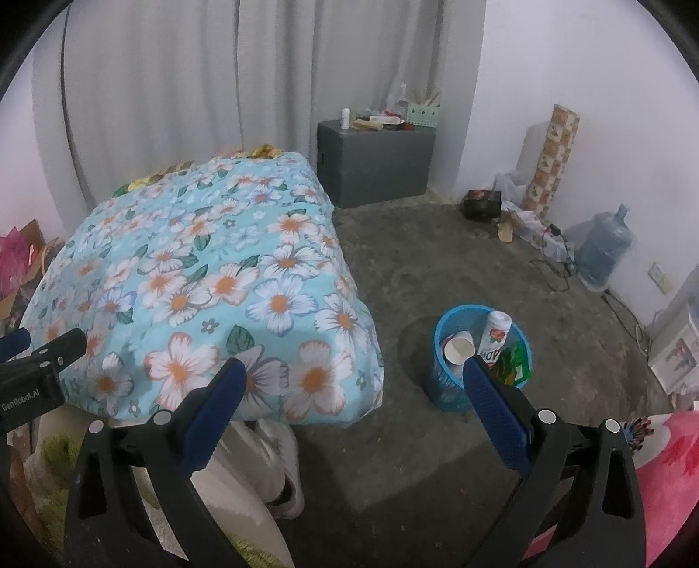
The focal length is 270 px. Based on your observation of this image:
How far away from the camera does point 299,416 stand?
0.604ft

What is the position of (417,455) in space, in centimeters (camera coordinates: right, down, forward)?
(15.2, 39.1, 53.4)

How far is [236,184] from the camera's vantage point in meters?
0.396

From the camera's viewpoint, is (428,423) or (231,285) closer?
(231,285)

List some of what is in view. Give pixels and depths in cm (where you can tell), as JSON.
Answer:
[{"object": "paper cup", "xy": [459, 348]}, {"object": "grey cabinet", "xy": [376, 162]}, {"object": "blue mesh bin", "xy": [446, 389]}, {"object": "patterned roll", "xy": [555, 157], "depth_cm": 95.8}, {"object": "green packet", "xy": [516, 363], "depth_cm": 51.5}, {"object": "water jug", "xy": [605, 249]}]

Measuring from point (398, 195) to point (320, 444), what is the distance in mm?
1332

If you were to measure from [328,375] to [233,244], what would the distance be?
18.1 cm

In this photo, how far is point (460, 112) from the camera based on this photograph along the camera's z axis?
3.708 feet

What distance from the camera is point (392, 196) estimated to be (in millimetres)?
1464

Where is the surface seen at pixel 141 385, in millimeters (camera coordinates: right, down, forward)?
(-170, 78, 159)

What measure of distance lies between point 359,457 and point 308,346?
0.476m

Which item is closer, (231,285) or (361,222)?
(231,285)

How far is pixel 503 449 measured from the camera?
6.6 centimetres

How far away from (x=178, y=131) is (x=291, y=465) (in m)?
1.264

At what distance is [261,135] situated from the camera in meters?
1.067

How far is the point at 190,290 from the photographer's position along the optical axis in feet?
0.734

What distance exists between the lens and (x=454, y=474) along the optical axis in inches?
19.49

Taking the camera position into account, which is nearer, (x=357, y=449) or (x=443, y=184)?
(x=357, y=449)
